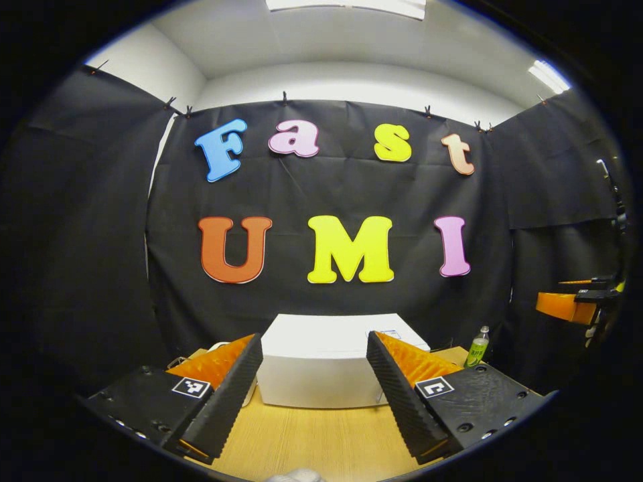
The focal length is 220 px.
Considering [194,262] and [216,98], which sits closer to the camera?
[194,262]

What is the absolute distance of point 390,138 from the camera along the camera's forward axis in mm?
903

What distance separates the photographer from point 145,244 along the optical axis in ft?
2.27

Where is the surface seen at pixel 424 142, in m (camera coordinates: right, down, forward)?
(0.542, -0.589, 0.918)

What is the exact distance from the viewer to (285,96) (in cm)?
89.0

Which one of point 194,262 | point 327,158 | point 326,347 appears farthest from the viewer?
point 327,158

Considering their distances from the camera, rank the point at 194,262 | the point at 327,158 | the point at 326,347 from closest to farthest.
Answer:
the point at 326,347, the point at 194,262, the point at 327,158

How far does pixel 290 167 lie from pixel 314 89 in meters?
0.62

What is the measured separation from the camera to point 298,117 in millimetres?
895

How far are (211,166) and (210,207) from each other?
0.22 m

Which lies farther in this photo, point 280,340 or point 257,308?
point 257,308

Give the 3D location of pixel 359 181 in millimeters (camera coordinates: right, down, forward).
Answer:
(160, -289, 865)

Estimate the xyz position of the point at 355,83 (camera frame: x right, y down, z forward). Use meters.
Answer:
(0.209, -1.081, 0.943)

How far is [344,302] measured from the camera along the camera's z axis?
81.6cm

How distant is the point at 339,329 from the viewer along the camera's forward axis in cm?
52.9

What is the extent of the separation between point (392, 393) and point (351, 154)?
96.5 centimetres

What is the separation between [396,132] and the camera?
2.973ft

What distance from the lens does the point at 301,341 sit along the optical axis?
1.499 ft

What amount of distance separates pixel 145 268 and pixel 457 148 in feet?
5.44

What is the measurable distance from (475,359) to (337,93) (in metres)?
1.52

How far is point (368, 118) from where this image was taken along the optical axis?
905 mm

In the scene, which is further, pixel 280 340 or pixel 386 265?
pixel 386 265

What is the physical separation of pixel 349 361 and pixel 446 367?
0.37 metres
